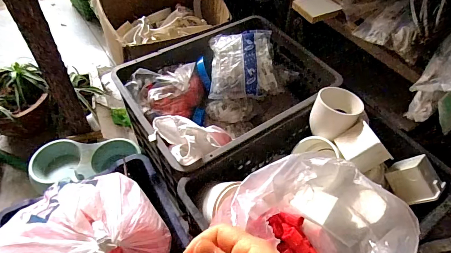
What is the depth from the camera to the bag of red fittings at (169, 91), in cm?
78.4
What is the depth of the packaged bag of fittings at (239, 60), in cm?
82.7
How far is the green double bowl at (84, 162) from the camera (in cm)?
82.9
